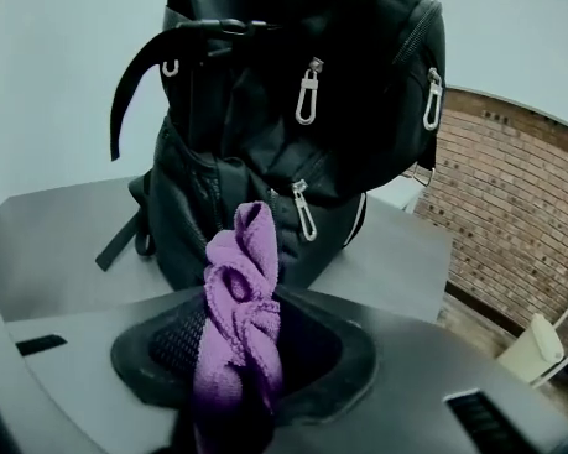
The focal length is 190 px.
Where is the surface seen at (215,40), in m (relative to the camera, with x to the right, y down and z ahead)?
(-0.036, -0.112, 0.074)

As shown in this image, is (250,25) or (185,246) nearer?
(250,25)

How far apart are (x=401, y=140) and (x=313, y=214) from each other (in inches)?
3.47

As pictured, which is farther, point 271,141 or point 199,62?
point 271,141

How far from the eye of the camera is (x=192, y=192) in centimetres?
14.6

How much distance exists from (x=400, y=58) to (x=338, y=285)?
0.288 metres

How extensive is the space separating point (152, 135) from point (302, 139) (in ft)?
2.039

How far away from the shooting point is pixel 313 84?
0.362ft

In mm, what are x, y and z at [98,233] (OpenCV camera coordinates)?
(-351, 27, 256)

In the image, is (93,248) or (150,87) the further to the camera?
(150,87)

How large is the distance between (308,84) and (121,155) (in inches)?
26.01

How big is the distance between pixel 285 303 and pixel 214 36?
154 millimetres

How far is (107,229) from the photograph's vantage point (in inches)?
10.71

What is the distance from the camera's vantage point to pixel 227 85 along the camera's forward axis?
107 mm

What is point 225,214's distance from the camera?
14.8cm

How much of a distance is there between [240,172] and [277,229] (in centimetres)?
5.4

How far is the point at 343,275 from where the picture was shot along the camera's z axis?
319 millimetres

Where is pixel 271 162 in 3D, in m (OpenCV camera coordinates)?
(-0.009, -0.050, 0.142)

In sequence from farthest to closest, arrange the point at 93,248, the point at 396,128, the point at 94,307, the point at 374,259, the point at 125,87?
the point at 374,259
the point at 93,248
the point at 94,307
the point at 396,128
the point at 125,87

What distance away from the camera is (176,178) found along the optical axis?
0.148 meters

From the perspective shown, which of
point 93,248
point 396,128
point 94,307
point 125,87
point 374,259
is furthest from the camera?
point 374,259

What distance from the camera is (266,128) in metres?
0.136

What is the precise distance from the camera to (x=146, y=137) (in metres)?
0.476
